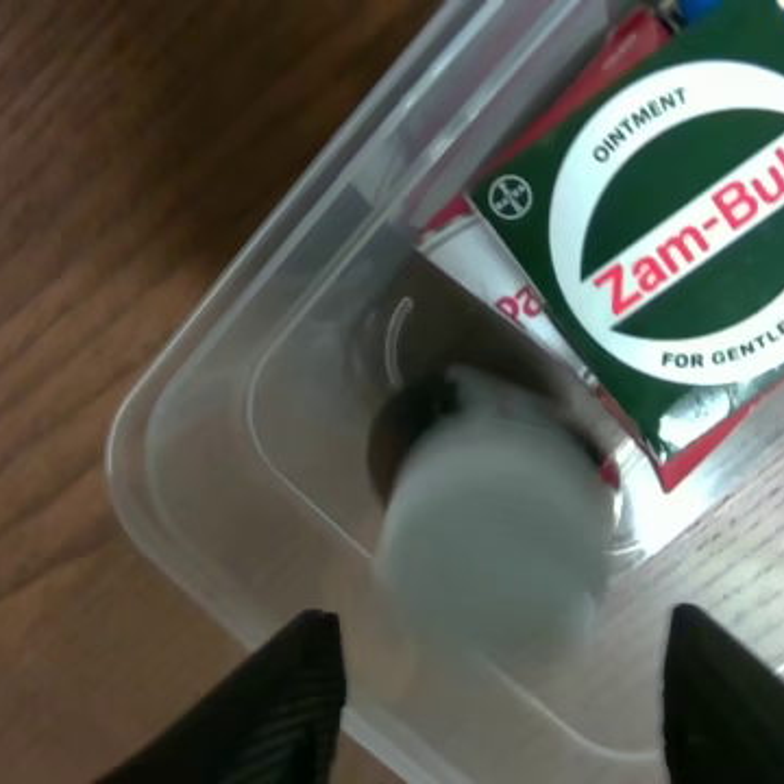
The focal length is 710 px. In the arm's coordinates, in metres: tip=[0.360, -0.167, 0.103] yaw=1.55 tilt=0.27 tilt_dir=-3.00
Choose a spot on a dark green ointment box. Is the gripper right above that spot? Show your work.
Dark green ointment box: at (704, 218)
Going straight down, the gripper lands at: (499, 437)
Error right in the image ≈ 0.037 m
Error up in the image ≈ 0.058 m
Image right, in the arm's axes = (cos(yaw), sin(yaw)) = (cos(1.55), sin(1.55)) = (0.021, 1.000)
Image up, in the arm's axes = (-sin(yaw), cos(yaw)) = (-1.000, 0.021)
Move = error right × image right + error up × image up = 0.037 × (0.021, 1.000) + 0.058 × (-1.000, 0.021) = (-0.057, 0.038) m
Target = tip + move = (0.360, -0.167) + (-0.057, 0.038) = (0.303, -0.129) m
Length of the move = √((-0.057)² + 0.038²) = 0.069 m
Lined up (within 0.02 m)? 0.069 ≥ 0.02, so no
